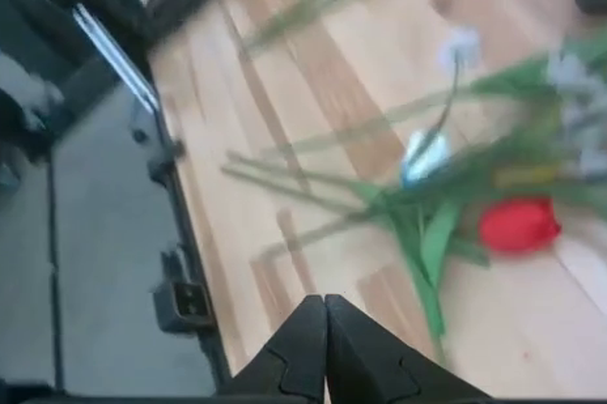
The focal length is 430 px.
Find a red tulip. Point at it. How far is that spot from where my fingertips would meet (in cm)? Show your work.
Where the fingertips would meet: at (323, 309), depth ≈ 10.9 cm
Red tulip: at (518, 222), depth ≈ 26.8 cm
Ahead = object depth - fingertip depth = 26.8 - 10.9 = 15.9 cm
Right of the fingertips ≈ 14.0 cm
Down from the fingertips ≈ -2.8 cm
Straight-line distance = √(ahead² + right² + down²) = √(15.9² + 14.0² + (-2.8)²) = 21.4 cm
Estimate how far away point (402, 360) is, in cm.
7.0
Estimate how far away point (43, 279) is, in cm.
219.1
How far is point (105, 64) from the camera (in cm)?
67.0
